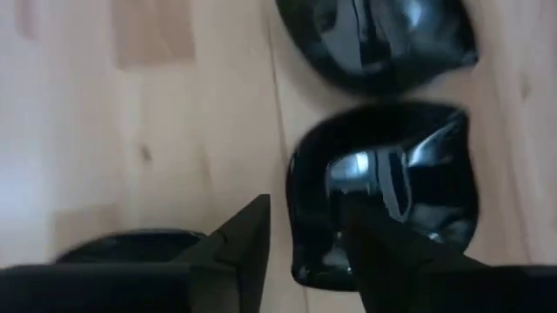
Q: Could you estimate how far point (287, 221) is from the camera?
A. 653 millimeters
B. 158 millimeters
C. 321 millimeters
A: B
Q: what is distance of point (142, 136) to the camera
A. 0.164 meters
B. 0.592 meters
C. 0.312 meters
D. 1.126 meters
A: A
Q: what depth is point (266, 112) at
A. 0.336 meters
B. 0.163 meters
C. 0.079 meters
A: B
